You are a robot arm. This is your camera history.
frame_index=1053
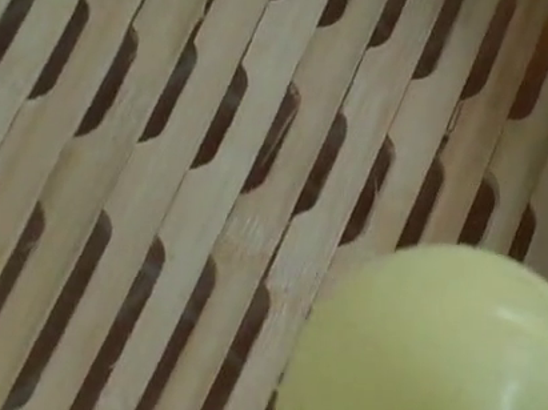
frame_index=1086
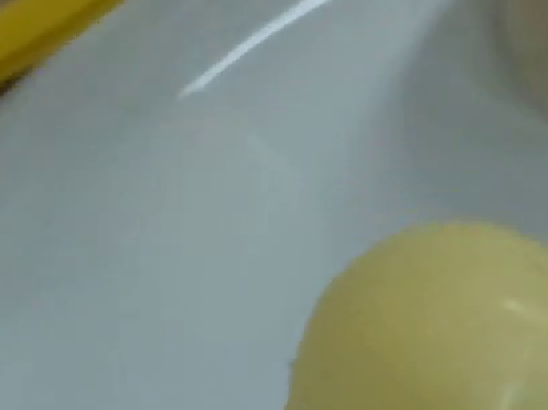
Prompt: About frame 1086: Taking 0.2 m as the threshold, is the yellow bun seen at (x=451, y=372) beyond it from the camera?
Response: No

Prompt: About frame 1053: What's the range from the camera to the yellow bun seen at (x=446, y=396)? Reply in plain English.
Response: Seen from the camera, the yellow bun seen at (x=446, y=396) lies at a depth of 0.115 m.

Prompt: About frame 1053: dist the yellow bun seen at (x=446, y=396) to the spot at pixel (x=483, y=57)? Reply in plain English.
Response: The distance from the yellow bun seen at (x=446, y=396) to the spot at pixel (x=483, y=57) is 0.216 m.

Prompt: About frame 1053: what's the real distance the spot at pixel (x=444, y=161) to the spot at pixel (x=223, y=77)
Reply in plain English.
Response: The distance of the spot at pixel (x=444, y=161) from the spot at pixel (x=223, y=77) is about 0.060 m.

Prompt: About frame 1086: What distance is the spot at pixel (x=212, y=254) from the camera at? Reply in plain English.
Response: From where the picture was taken, the spot at pixel (x=212, y=254) is about 0.206 m away.

